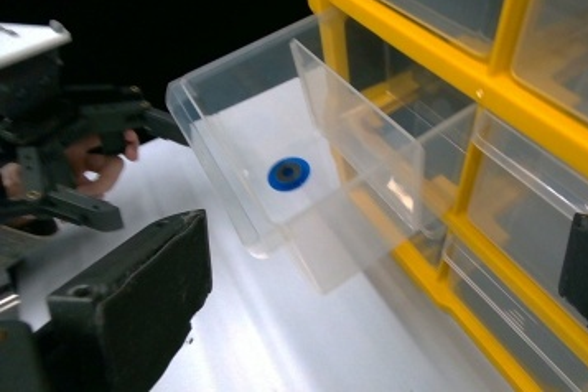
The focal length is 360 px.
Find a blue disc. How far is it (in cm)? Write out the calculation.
Location: (289, 173)
Endpoints: (269, 173), (308, 173)
Apparent span = 308 - 269 = 39 px
Physical span ≈ 2.7 cm
Depth = focal length * physical span / apparent span = 360 * 2.7 / 39 = 24.9 cm
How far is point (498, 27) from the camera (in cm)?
12.7
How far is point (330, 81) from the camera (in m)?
0.193
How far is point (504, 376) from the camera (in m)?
0.254
